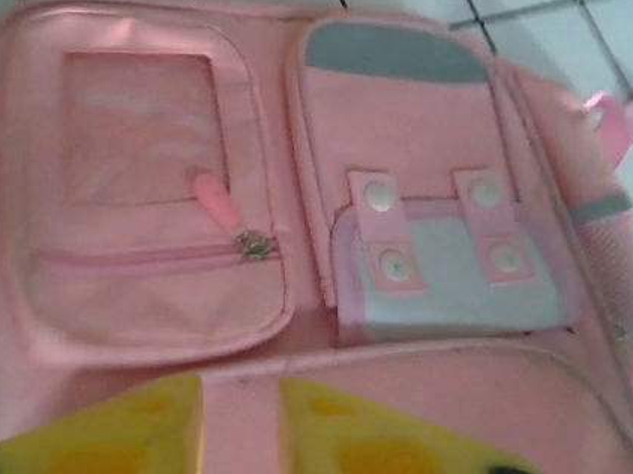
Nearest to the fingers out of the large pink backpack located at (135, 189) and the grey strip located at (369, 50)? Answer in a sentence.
That would be the large pink backpack.
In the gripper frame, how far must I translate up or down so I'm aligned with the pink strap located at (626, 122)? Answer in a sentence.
The up/down offset of the pink strap located at (626, 122) from the tool axis, in the tool frame, is 2.8 inches down.
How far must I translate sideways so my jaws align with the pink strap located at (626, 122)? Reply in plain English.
11.1 inches right to line up with the pink strap located at (626, 122).
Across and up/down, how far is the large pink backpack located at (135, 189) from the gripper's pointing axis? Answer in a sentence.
The sideways and vertical offset from the gripper's axis to the large pink backpack located at (135, 189) is 1.6 inches left and 1.6 inches down.
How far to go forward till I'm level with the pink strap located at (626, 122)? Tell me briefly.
Something like 13.0 inches.
